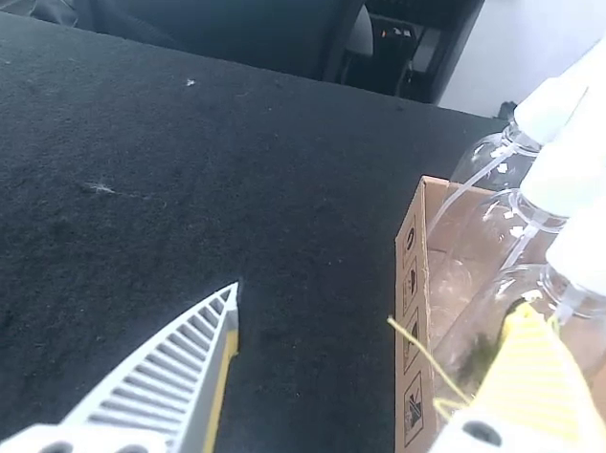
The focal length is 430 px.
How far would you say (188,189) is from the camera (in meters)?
0.296

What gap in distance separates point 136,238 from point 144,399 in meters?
0.185

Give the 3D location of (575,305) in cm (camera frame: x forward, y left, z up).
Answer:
(12.6, -7.7, -2.2)

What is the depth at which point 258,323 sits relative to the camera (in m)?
0.230

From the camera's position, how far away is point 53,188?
10.91 inches

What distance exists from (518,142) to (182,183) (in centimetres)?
21.1

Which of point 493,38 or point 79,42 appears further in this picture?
point 493,38

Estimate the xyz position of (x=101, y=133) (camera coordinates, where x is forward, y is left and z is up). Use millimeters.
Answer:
(324, 152, 70)

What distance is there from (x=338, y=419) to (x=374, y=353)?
0.134ft

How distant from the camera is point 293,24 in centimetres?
64.0

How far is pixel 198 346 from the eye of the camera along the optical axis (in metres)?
0.104

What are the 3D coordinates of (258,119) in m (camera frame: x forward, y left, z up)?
(0.372, 0.038, 0.091)

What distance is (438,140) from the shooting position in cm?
39.3

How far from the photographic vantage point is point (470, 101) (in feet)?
5.373

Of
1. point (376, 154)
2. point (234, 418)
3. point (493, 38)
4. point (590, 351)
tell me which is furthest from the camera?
point (493, 38)

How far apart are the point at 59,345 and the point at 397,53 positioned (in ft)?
4.834

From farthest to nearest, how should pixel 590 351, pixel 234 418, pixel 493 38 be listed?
pixel 493 38 → pixel 234 418 → pixel 590 351

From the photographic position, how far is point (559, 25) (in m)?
1.390

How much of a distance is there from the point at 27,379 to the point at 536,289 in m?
0.207

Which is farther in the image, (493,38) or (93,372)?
(493,38)

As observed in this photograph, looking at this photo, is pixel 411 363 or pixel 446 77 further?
pixel 446 77

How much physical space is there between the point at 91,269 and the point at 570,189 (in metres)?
0.224

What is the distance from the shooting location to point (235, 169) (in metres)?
0.319
